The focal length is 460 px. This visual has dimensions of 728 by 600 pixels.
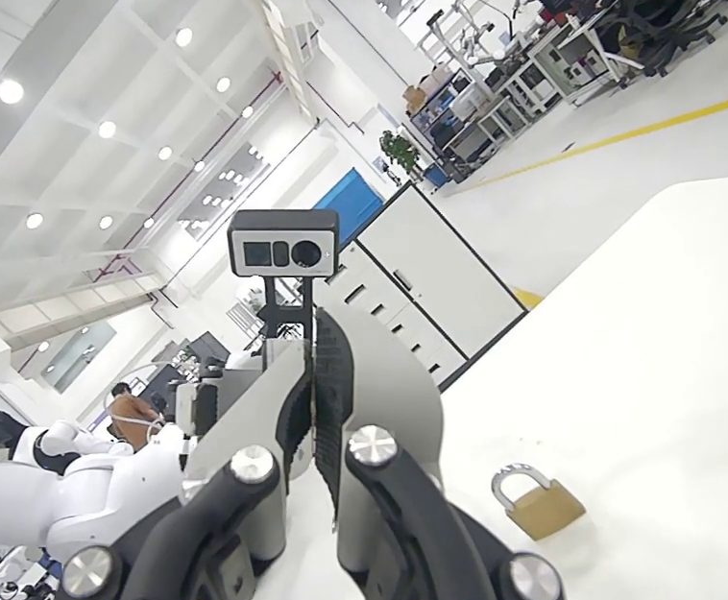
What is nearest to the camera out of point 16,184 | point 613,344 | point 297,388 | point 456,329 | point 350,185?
point 297,388

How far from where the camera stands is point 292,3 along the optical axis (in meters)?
5.00

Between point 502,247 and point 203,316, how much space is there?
363.7cm

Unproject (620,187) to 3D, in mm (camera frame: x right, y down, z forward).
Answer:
(1538, -673, 3030)

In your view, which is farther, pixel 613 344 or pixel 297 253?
pixel 613 344

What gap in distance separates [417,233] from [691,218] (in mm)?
2155

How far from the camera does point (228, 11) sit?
5163 mm

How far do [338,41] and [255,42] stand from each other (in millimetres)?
1303

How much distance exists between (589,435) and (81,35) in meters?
4.64

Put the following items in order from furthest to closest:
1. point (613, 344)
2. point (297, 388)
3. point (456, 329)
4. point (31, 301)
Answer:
point (31, 301) > point (456, 329) > point (613, 344) > point (297, 388)

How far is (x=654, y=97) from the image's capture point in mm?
3857

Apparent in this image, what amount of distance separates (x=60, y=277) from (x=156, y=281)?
4.017 feet

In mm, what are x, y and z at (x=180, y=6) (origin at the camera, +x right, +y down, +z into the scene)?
(-1793, -2935, 4428)

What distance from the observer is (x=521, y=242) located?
3613 mm

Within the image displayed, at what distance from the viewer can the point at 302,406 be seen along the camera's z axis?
0.11m

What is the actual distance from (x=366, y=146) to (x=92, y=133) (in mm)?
3553

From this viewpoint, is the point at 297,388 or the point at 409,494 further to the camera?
the point at 297,388

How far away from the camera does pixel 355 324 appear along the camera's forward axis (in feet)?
0.36

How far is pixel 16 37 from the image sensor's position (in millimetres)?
3038

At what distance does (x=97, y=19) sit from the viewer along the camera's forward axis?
3.57 meters

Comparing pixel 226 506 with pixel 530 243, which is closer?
pixel 226 506

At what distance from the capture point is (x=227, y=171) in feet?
20.57

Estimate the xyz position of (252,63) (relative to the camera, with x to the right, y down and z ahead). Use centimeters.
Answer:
(-150.8, -325.8, 630.7)
